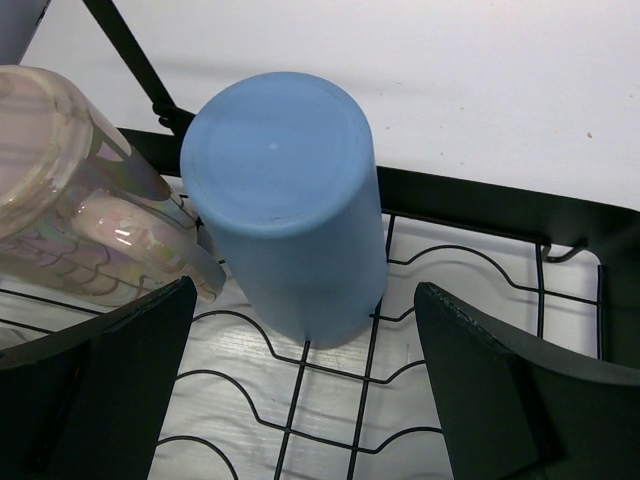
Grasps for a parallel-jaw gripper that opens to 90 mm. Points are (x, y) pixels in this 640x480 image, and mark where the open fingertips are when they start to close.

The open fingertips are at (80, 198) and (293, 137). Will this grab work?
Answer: No

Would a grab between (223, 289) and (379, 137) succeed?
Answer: Yes

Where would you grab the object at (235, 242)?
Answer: [[193, 247], [395, 165]]

